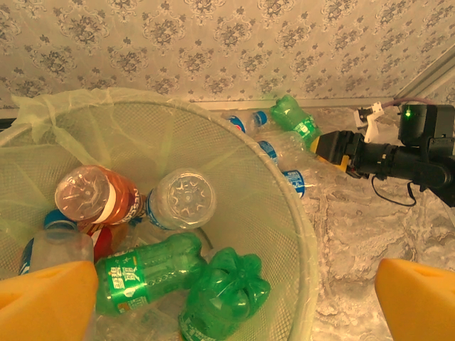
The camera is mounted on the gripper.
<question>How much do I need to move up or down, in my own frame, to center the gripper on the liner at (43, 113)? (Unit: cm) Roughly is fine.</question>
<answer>up 2 cm</answer>
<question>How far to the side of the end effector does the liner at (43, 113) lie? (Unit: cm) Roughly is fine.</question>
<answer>left 15 cm</answer>
